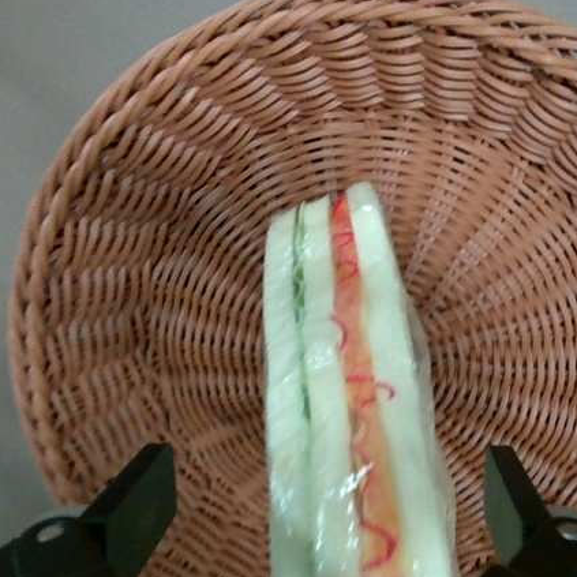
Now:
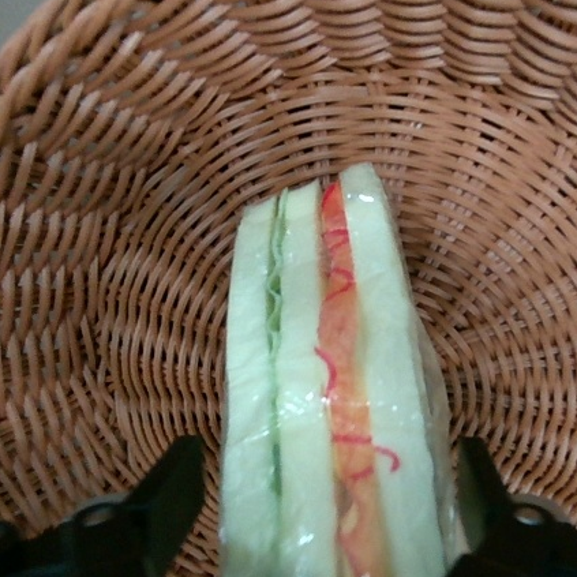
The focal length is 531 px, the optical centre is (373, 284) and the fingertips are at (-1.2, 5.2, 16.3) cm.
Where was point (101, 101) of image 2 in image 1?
[163, 137]
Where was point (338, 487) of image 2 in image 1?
[351, 412]
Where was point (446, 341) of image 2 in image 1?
[430, 320]
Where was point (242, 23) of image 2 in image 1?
[271, 78]
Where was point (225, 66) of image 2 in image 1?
[257, 108]
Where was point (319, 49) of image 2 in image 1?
[328, 95]
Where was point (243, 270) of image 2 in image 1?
[273, 264]
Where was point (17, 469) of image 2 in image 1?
[87, 430]
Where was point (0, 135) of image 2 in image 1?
[91, 164]
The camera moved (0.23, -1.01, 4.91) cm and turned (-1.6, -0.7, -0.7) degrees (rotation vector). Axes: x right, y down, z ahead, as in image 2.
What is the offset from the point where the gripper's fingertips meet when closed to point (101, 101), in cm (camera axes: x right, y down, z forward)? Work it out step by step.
Same point in image 1: (163, 137)
Lens distortion: small
With the camera's turn undone = (163, 137) rotated by (1.6, 0.7, 0.7) degrees = (171, 119)
Disparity in x = 171 - 101 = 70 px
Pixels from centre = 171 - 373 = -202 px
Depth = (focal length * move right - pixels from centre * move ahead) / disparity = (531 * 0.23 - (-202) * 4.91) / 70 = (122.13 - (-991.82)) / 70 = 1113.95 / 70 = 15.9 cm
Right of the camera = (x - centre x) * depth / focal length = (101 - 373) * 15.9 / 531 = -8.1 cm
Down from the camera = (y - centre y) * depth / focal length = (101 - 284) * 15.9 / 531 = -5.5 cm
Offset = (right, down, depth) - fingertips = (-8.1, -5.5, 15.9) - (-1.2, 5.2, 16.3) = (-6.9, -10.7, -0.4) cm
Between the fingers? no
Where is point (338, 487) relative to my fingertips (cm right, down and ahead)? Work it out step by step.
Same point in image 1: (351, 412)
Lens distortion: small
With the camera's turn undone = (351, 412) rotated by (1.6, 0.7, 0.7) degrees = (356, 396)
Disparity in y = 396 - 487 = -91 px
Pixels from centre = 396 - 284 = 112 px
Depth = (focal length * move down - pixels from centre * move ahead) / disparity = (531 * (-1.01) - 112 * 4.91) / (-91) = (-536.31 - 549.92) / (-91) = -1086.23 / (-91) = 11.9 cm
Right of the camera = (x - centre x) * depth / focal length = (338 - 373) * 11.9 / 531 = -0.8 cm
Down from the camera = (y - centre y) * depth / focal length = (487 - 284) * 11.9 / 531 = 4.5 cm
Offset = (right, down, depth) - fingertips = (-0.8, 4.5, 11.9) - (-1.2, 5.2, 16.3) = (0.4, -0.7, -4.4) cm
Between the fingers? maybe
